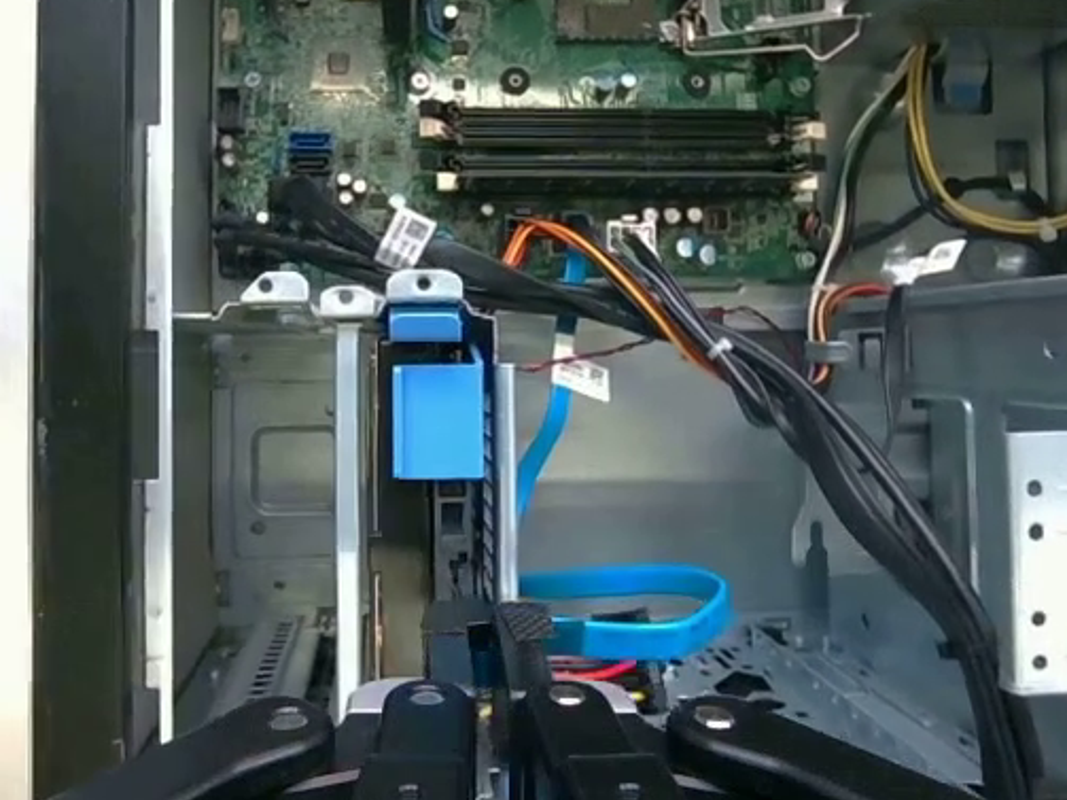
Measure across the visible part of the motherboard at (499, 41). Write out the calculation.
True size ≈ 23.2 cm
Edges: (219, 41), (798, 41)
Size in pixels = 798 − 219 = 579 px
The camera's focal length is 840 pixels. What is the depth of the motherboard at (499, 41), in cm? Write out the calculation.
Depth = focal length × true size ÷ size in pixels = 840 × 23.2 ÷ 579 = 33.7 cm
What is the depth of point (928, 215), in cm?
35.2
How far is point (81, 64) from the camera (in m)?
0.17
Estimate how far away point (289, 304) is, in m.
0.20
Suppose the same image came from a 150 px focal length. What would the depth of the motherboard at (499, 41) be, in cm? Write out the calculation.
Depth = focal length × true size ÷ size in pixels = 150 × 23.2 ÷ 579 = 6.0 cm
